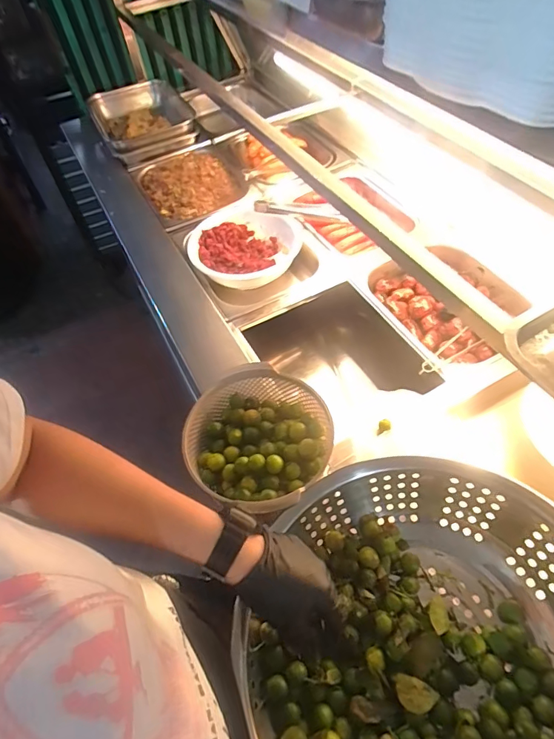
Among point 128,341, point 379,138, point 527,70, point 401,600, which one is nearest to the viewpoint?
point 527,70

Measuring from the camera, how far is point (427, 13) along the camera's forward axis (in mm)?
310

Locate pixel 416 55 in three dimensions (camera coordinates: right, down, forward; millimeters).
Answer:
(107, -241, 341)

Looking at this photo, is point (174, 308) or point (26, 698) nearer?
point (26, 698)

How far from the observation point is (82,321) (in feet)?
6.62

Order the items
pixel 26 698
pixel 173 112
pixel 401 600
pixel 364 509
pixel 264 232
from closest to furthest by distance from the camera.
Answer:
pixel 26 698, pixel 401 600, pixel 364 509, pixel 264 232, pixel 173 112

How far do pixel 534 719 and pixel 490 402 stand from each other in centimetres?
44.1

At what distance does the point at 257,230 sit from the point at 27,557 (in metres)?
0.93

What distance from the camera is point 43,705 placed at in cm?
19.4

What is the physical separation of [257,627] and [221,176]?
1.08 meters

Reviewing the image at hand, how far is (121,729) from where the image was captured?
209mm

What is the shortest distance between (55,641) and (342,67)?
92.1 centimetres

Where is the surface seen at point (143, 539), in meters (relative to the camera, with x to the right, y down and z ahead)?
(-0.115, 0.147, 0.385)

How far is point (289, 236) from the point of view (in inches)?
40.07

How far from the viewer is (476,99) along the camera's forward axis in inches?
12.62

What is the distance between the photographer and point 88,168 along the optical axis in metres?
1.44

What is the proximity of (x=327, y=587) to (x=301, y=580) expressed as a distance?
0.097 feet

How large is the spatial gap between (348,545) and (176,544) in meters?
0.23

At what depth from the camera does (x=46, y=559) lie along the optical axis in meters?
0.23

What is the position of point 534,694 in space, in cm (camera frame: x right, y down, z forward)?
(25.7, 32.4, 44.3)

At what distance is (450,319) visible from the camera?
850 millimetres

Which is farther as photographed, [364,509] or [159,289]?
[159,289]
